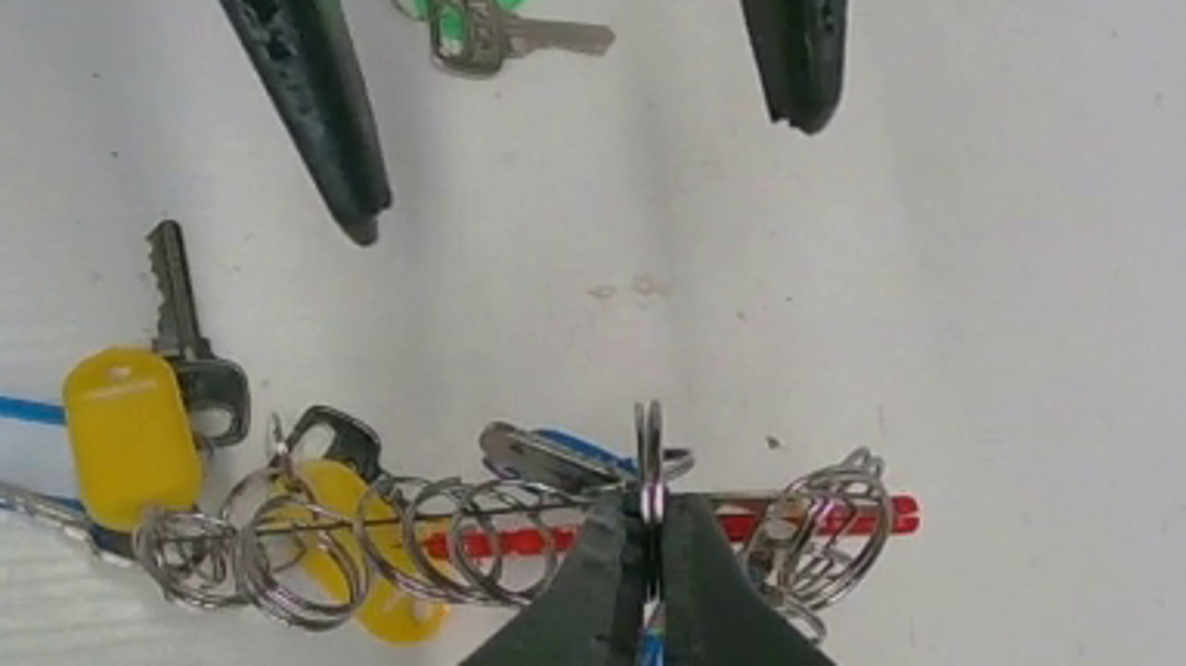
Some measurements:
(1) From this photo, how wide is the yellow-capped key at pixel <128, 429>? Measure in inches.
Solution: Just about 0.9 inches.
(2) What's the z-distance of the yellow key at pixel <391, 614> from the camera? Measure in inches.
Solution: Looks like 10.4 inches.
